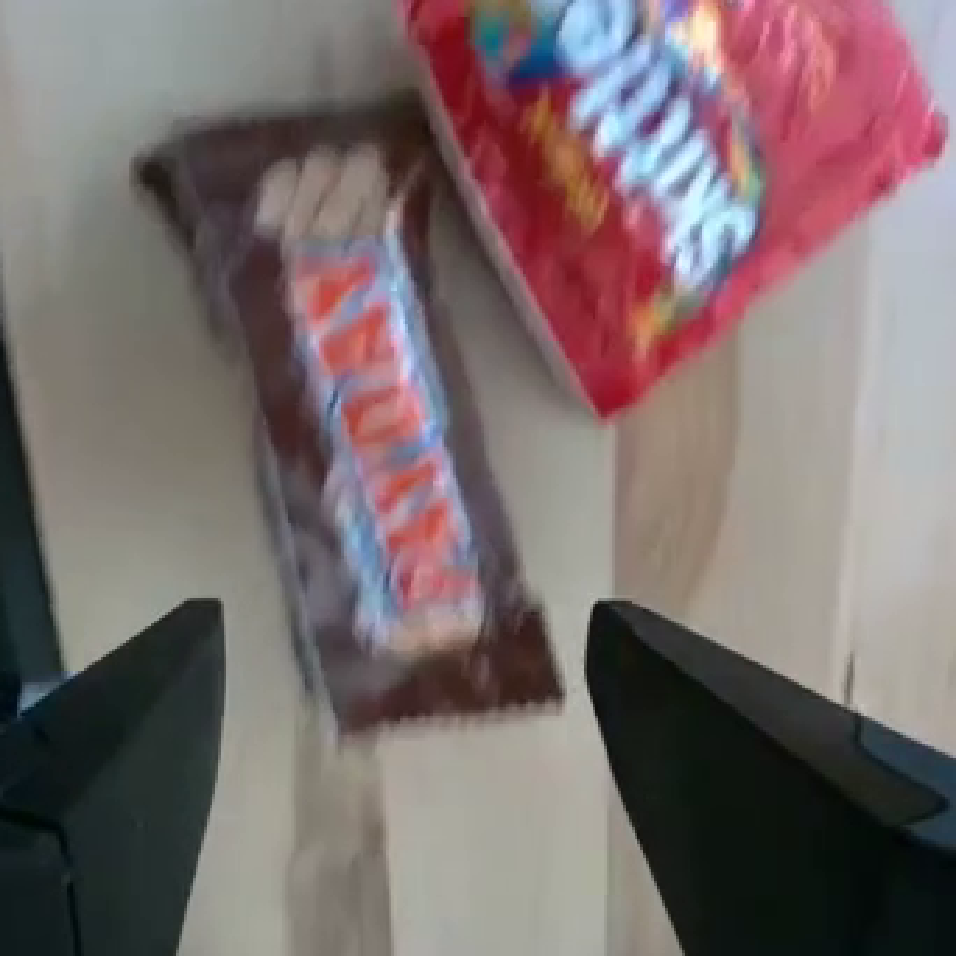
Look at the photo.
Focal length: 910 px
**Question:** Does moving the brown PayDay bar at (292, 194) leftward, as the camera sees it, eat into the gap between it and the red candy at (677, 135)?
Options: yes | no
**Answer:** no

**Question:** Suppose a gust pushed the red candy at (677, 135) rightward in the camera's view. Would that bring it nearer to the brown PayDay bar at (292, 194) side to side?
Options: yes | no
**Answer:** no

